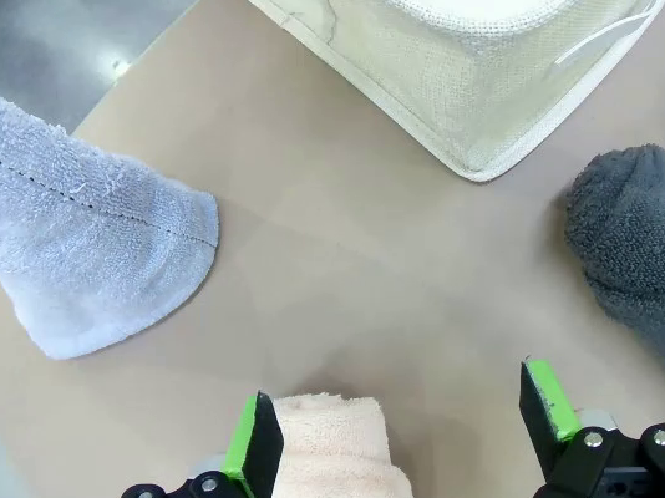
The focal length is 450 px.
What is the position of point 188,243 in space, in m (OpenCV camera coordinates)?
(-0.082, -0.003, 0.247)

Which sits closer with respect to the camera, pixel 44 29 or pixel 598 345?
pixel 598 345

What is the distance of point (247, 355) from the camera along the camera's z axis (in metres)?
0.267

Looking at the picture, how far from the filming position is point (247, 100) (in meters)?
0.288

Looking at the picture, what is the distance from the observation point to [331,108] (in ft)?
0.890

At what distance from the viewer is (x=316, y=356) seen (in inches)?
10.07

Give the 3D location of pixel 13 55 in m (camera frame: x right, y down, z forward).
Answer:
(-1.661, -1.004, 1.764)

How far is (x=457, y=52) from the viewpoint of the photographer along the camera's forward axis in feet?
0.412

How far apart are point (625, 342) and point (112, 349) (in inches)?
13.19

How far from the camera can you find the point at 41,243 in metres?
0.165

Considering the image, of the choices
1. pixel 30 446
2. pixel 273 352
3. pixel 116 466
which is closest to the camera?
pixel 273 352

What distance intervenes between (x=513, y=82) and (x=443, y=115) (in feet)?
0.137

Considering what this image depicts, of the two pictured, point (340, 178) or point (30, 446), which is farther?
point (30, 446)

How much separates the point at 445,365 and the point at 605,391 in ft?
0.313

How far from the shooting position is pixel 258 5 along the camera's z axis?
0.293m

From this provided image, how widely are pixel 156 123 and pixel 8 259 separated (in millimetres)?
173

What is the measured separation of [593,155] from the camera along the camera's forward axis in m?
0.228

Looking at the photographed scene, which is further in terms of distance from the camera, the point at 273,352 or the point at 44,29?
the point at 44,29

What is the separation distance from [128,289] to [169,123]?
13.1 cm

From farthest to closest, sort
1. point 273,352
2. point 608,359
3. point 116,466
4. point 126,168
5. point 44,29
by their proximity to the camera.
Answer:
point 44,29, point 116,466, point 273,352, point 608,359, point 126,168

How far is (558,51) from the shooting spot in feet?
0.471

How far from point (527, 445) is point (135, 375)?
0.257 meters

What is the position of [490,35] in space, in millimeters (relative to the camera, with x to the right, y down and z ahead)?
(44, -60, 112)
